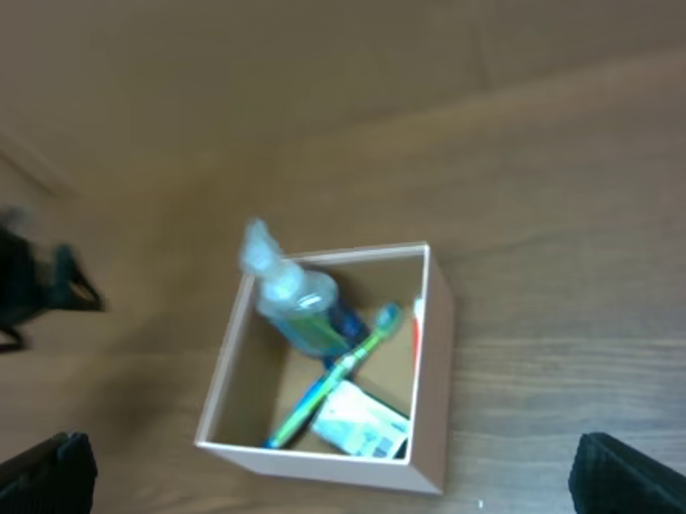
1. The toothbrush @ [388, 316]: still ahead of the fingertips after they advance 20 centimetres in the direction they face? Return a boolean.
True
2. The box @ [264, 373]: still ahead of the fingertips after they advance 50 centimetres in the direction they face? Return a boolean.
False
3. Exercise: find the lateral displacement from the fingertips to the toothbrush @ [388, 316].
6 centimetres right.
4. The box, relative to the gripper: left side or right side?
Left.
